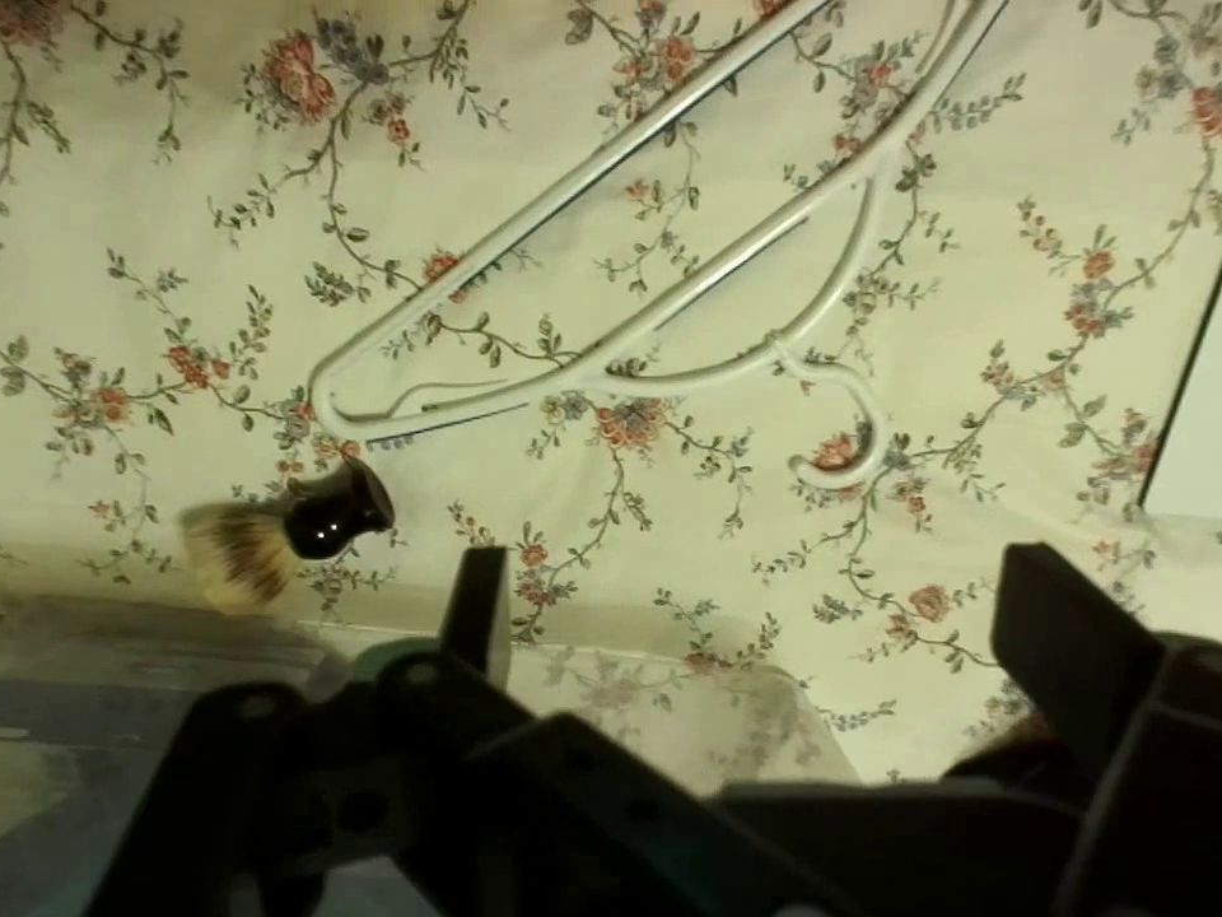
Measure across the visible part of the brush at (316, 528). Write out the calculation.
Real span ≈ 10.5 cm
Edges: (193, 569), (390, 505)
Span in the image = √((390 - 193)² + (569 - 505)²) = 207 px
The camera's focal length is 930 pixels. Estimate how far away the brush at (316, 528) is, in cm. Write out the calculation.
Depth = focal length × real span / span in the image = 930 × 10.5 / 207 = 47.2 cm
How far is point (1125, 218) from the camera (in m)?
0.474
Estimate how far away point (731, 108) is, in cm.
44.4
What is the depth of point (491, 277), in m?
0.465
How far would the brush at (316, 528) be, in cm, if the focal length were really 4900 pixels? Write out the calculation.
Depth = focal length × real span / span in the image = 4900 × 10.5 / 207 = 248.6 cm
